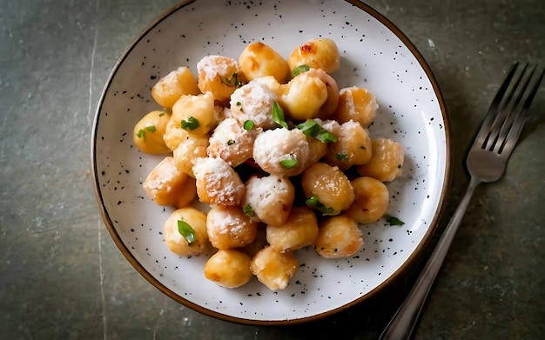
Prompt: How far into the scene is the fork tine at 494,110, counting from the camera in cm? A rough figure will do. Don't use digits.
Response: fifty-five centimetres

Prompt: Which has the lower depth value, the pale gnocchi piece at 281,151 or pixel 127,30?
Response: the pale gnocchi piece at 281,151

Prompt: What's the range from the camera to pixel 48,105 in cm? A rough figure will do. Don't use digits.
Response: fifty-eight centimetres

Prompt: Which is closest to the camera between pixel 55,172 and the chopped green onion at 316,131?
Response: the chopped green onion at 316,131

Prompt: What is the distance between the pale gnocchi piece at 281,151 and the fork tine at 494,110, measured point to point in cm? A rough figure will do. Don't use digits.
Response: fifteen centimetres

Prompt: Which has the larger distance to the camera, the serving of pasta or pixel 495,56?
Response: pixel 495,56

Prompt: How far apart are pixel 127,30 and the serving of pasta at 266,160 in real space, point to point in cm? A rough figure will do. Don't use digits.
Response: sixteen centimetres

